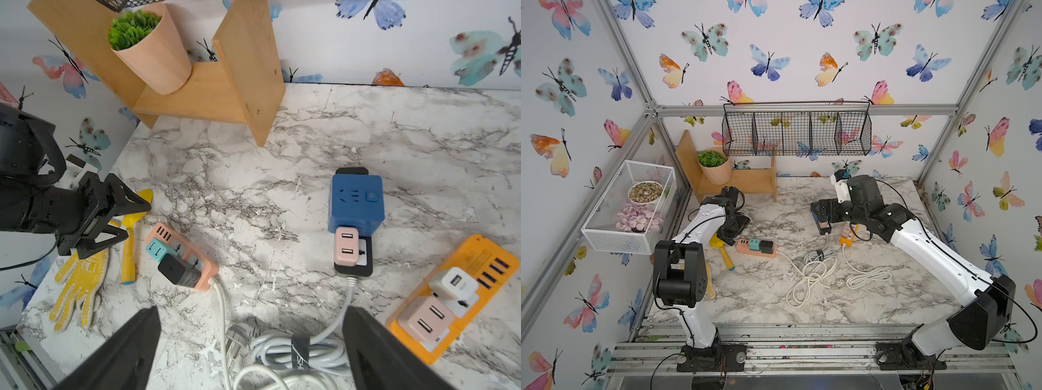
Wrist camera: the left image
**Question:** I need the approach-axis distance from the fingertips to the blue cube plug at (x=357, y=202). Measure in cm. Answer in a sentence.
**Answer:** To be level with the blue cube plug at (x=357, y=202), the gripper must still advance 18.5 cm.

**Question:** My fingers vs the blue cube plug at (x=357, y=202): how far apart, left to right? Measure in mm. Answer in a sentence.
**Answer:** The side-to-side move that centers the gripper on the blue cube plug at (x=357, y=202) is 139 mm to the right.

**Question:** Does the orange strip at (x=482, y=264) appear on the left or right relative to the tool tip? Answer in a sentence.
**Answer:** To center on the orange strip at (x=482, y=264), the arm must translate right.

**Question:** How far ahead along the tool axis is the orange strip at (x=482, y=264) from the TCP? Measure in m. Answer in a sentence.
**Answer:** The fingertips would draw level with the orange strip at (x=482, y=264) after a forward move of 0.142 m.

